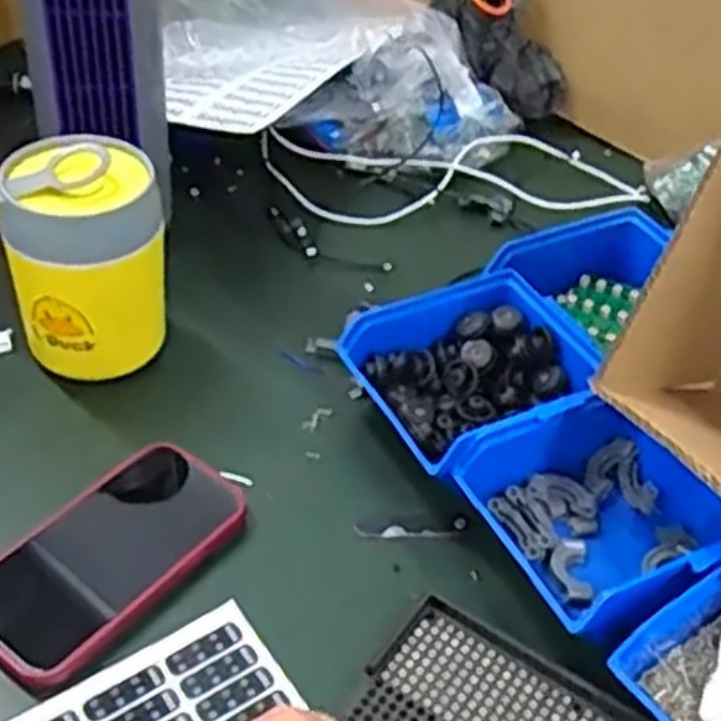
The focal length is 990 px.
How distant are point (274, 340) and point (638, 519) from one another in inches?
10.60

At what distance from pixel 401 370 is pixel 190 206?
0.282 metres

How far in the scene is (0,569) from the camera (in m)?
0.524

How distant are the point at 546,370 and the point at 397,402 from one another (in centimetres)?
9.8

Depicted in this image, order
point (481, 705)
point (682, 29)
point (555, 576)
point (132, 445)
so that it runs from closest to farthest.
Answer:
point (481, 705), point (555, 576), point (132, 445), point (682, 29)

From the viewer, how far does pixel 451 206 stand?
80.7 cm

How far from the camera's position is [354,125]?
83.9 centimetres

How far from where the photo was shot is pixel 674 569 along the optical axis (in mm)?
480

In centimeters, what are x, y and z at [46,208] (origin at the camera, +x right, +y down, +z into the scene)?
(-18.4, -8.9, 58.0)

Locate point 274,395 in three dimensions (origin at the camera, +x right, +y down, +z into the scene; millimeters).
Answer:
(-56, 23, 646)

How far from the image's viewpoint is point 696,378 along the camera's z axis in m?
0.581

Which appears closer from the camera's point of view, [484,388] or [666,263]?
[666,263]

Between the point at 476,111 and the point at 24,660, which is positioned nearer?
the point at 24,660

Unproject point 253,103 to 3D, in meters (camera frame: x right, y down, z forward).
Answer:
(-0.081, -0.196, 0.759)

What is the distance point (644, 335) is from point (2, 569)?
35.9 centimetres

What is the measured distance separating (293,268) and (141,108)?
15.7cm

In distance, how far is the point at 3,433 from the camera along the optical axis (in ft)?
2.046

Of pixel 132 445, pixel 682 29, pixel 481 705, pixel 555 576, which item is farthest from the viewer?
pixel 682 29

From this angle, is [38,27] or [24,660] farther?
[38,27]

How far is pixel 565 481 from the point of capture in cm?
58.2

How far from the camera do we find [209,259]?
2.507 feet

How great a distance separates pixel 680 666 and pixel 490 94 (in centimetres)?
53.4

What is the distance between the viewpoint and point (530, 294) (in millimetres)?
656
